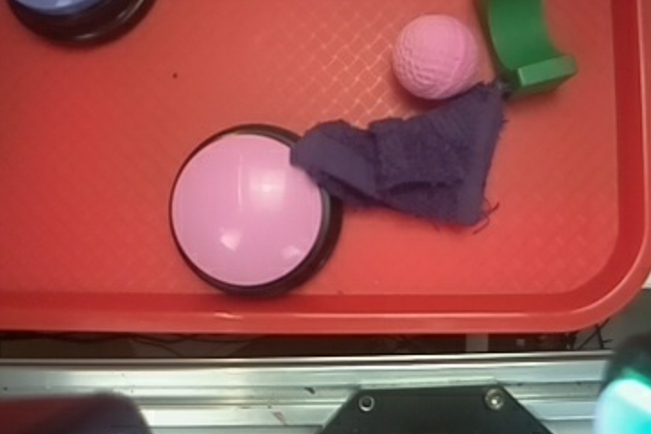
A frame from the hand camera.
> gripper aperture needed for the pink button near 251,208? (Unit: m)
0.068 metres
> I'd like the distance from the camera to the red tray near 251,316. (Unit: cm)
29.4 centimetres
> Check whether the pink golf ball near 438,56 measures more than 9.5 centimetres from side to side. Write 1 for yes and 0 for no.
0
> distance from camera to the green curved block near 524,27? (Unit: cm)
30.4 centimetres
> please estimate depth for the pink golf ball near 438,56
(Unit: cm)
27.8 centimetres
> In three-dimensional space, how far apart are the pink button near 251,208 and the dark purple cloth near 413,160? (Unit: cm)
8.0 centimetres
